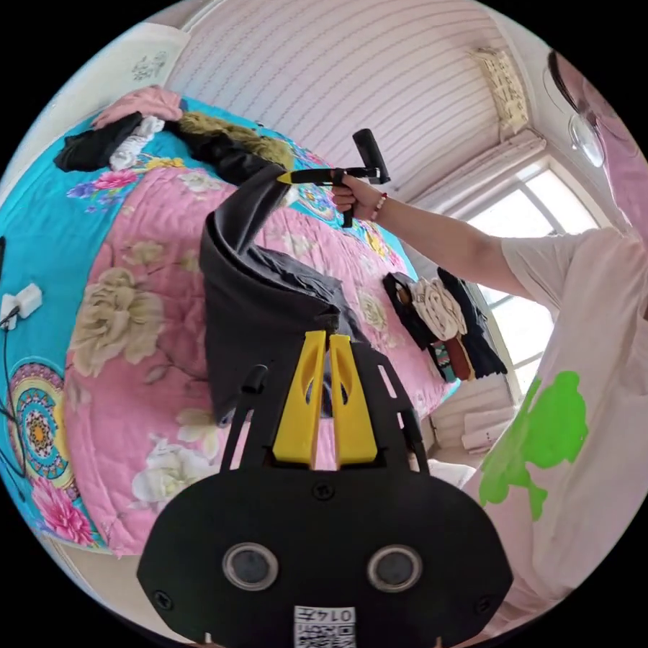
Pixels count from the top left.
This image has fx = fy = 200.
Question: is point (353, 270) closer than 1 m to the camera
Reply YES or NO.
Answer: YES.

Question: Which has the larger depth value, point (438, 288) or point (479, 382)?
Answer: point (479, 382)

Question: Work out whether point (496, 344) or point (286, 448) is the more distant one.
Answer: point (496, 344)

